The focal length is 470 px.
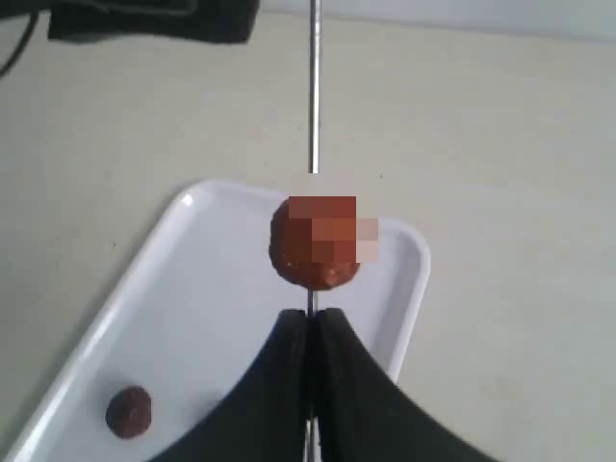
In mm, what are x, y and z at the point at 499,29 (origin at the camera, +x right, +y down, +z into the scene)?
(161, -154, 401)

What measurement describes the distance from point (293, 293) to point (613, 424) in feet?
0.59

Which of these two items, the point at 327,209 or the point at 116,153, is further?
the point at 116,153

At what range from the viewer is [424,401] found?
0.25 meters

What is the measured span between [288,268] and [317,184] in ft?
0.82

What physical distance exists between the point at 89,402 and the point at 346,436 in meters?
0.28

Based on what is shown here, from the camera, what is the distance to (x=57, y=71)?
49.7cm

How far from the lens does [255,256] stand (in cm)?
32.3

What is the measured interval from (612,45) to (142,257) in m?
0.39

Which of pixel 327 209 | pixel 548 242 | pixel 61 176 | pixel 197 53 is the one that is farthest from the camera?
pixel 197 53

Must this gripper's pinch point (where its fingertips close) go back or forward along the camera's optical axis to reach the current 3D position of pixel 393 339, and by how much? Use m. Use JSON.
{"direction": "forward", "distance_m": 0.151}

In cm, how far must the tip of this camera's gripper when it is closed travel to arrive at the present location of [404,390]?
16.2

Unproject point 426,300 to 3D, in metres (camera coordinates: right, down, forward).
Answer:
(0.072, 0.053, 0.284)

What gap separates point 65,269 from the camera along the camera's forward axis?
0.35 meters

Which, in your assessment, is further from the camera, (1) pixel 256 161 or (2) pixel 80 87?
(2) pixel 80 87

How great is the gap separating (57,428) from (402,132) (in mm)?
301

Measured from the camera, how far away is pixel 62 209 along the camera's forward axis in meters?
0.39

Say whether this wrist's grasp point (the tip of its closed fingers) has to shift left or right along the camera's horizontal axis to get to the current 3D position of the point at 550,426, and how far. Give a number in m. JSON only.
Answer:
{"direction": "right", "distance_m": 0.119}

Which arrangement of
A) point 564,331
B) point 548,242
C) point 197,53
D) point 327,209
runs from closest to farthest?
point 327,209 → point 564,331 → point 548,242 → point 197,53

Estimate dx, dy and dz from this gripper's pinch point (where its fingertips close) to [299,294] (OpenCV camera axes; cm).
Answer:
(-0.6, 1.8, 18.1)

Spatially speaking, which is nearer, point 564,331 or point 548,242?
point 564,331

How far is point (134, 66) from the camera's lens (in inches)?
18.76

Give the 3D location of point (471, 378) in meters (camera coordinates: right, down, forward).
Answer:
(0.088, 0.089, 0.256)

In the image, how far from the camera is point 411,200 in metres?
0.33

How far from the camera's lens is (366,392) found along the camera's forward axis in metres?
0.08

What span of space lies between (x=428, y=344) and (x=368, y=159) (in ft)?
0.47

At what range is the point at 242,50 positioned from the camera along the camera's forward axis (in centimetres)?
45.8
